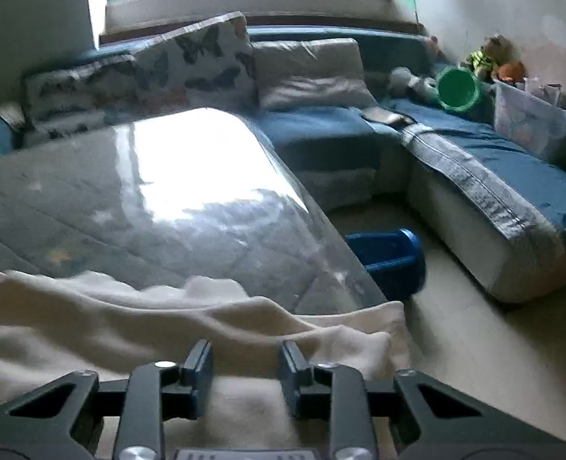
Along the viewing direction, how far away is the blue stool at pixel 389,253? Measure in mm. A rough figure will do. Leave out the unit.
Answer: 1129
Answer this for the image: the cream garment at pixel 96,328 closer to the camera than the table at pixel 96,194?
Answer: Yes
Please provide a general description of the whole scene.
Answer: The photograph shows an indoor living area with a glossy table in front of the camera and a cream fabric item lying along its near edge. Behind the table is blue seating with cushions, and a clear container and some toys are visible at the right. The dark fingers of a gripper appear at the bottom of the view.
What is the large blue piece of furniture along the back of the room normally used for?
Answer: Sitting or lounging
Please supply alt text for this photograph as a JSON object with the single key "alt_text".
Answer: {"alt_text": "A robot gripper facing a cream fabric item on a shiny table, with cushioned blue seating in the background"}
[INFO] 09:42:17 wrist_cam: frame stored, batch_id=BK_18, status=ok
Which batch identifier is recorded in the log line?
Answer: BK_18
